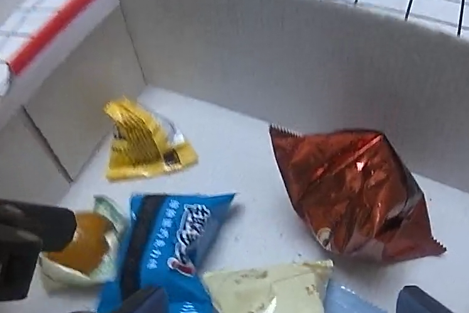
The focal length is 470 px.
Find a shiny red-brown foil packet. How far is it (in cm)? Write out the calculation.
Pixel: (348, 182)
Endpoints: (298, 213), (407, 169)
Span in the image = √((407 − 298)² + (213 − 169)²) = 118 px
Actual span ≈ 6.2 cm
Depth = focal length × actual span ÷ span in the image = 470 × 6.2 ÷ 118 = 24.7 cm
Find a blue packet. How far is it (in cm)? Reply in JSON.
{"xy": [173, 230], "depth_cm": 24.1}
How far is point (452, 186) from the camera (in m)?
0.287
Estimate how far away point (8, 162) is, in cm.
24.3
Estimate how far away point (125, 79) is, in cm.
32.2
